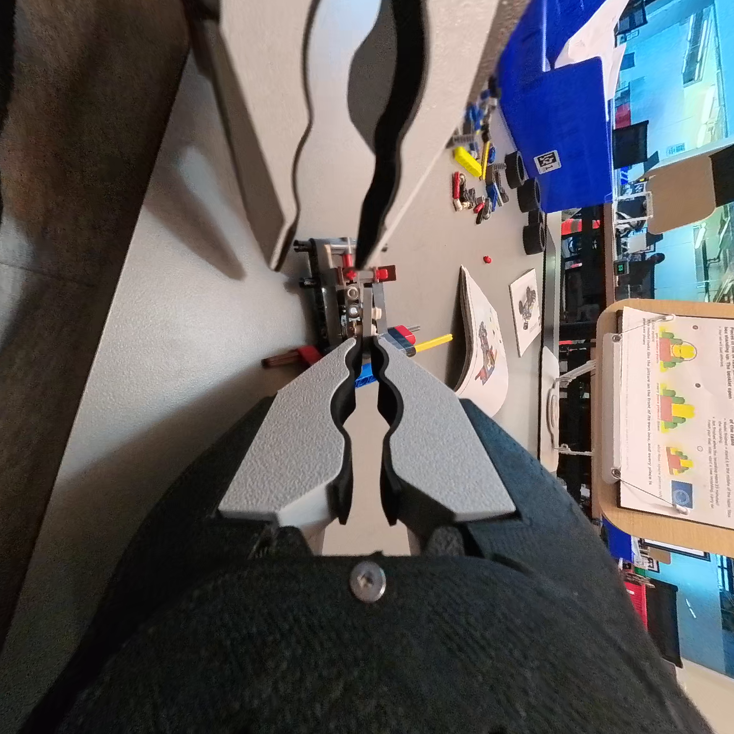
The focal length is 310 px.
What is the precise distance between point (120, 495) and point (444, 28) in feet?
0.537

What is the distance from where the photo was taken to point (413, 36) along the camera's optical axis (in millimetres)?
87

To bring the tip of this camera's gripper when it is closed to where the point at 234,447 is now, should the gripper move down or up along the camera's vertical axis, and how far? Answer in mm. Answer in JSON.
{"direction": "down", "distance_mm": 35}

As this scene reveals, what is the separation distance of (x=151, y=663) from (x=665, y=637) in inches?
119.66

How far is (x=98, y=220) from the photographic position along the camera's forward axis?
0.138 m

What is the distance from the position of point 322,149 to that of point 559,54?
1.973ft

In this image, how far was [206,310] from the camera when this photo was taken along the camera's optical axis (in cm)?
11.6

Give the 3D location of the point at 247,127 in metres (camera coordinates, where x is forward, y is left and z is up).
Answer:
(0.080, 0.031, 0.062)

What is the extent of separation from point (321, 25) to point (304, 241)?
0.119 m

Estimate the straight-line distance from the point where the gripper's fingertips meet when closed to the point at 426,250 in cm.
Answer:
12.9

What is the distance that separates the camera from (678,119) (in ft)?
13.982

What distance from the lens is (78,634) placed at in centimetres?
8.7

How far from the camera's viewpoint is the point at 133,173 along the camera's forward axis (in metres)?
0.143

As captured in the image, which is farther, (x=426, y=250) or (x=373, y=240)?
(x=426, y=250)

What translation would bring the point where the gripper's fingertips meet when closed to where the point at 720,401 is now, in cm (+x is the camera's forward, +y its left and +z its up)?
(26.6, -48.0, -6.2)

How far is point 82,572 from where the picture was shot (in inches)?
3.45

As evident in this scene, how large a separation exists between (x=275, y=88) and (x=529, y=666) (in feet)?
0.405

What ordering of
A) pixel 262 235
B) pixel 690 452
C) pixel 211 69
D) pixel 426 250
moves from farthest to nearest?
pixel 690 452
pixel 426 250
pixel 262 235
pixel 211 69

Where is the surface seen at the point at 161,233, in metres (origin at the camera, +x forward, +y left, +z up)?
(0.105, 0.070, 0.045)

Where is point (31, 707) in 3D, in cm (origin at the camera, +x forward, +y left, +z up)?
(8.0, 8.7, -8.8)

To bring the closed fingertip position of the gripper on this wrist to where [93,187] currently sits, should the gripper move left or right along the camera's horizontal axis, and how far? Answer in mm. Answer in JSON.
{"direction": "left", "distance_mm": 121}

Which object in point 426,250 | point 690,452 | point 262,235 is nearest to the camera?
point 262,235

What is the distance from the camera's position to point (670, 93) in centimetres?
431.2

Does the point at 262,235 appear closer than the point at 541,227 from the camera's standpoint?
Yes

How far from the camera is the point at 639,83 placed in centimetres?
451.3

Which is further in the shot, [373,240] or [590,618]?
[373,240]

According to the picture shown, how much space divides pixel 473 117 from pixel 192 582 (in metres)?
0.406
